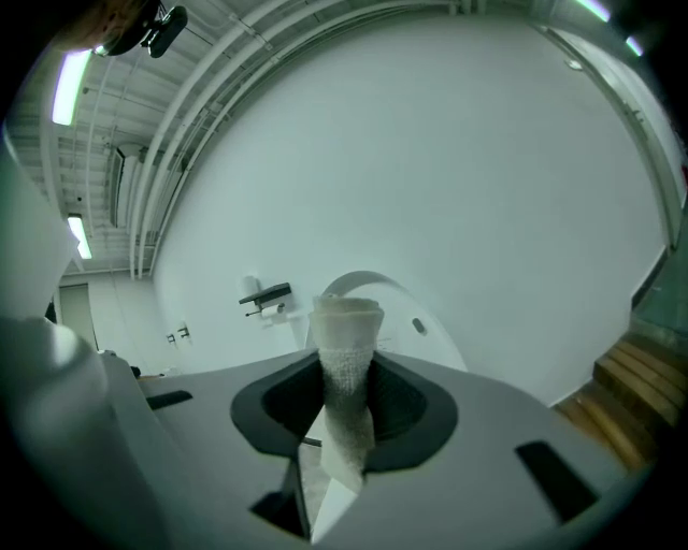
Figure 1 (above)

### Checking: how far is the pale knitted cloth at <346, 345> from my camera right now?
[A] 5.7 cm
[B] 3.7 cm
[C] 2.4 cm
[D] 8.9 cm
[D]

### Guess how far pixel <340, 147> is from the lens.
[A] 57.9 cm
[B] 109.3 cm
[A]

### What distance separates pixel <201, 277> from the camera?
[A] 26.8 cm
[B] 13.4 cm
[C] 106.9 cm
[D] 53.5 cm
[C]

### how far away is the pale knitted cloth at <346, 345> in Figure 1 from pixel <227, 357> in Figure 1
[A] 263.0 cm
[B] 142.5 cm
[B]

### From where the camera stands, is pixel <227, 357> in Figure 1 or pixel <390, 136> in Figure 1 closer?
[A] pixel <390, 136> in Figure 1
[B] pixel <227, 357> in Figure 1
[A]

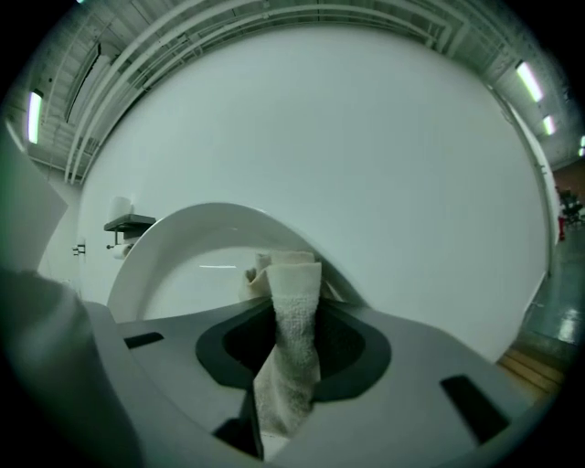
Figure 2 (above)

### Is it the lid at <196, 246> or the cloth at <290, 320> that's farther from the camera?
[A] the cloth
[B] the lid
[B]

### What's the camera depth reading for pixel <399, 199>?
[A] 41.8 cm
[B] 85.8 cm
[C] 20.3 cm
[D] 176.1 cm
[C]

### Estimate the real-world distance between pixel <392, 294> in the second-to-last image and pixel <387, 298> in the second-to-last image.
1.7 cm

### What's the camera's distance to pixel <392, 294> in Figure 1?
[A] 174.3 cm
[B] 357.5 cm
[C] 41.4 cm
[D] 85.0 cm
[C]

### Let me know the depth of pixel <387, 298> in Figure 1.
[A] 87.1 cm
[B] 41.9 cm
[B]

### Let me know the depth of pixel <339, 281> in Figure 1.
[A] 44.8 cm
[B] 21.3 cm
[A]

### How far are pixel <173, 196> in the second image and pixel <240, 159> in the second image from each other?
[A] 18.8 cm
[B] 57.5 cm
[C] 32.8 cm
[A]

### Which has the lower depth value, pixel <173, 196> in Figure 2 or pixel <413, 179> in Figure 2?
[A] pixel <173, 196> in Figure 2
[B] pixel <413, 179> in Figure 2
[B]

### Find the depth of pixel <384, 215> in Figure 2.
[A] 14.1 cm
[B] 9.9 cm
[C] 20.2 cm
[C]

